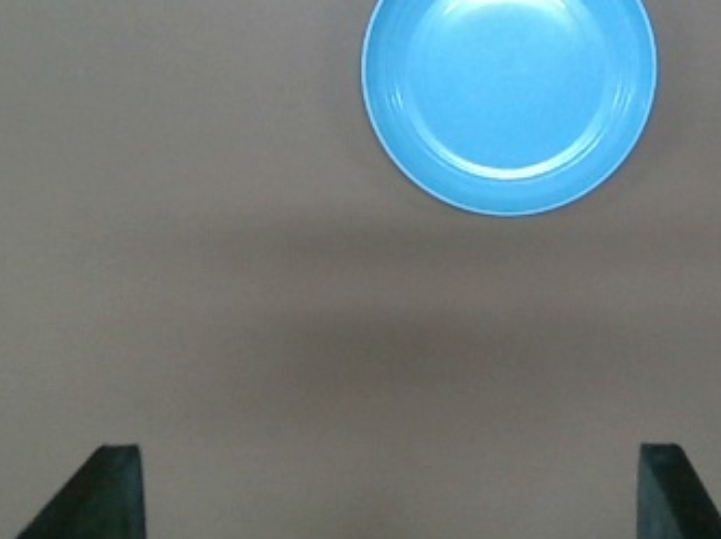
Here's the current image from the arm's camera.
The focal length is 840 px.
The distance from the fingertips to the blue plate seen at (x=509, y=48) is 17 inches.
